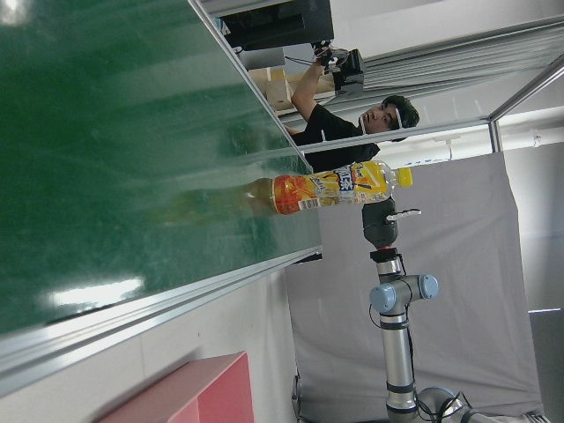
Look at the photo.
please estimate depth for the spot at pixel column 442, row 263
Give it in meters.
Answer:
Looks like 1.594 m.
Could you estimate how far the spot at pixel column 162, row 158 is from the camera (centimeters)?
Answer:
Looks like 27.1 cm.
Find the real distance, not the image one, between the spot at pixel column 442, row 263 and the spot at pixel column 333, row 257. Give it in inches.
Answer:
16.8 in
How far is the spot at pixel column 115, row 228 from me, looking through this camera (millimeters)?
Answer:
It's about 206 mm away.
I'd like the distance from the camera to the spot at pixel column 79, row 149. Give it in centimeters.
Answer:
Estimated at 18.7 cm.
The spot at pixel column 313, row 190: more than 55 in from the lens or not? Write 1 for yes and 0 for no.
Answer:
0
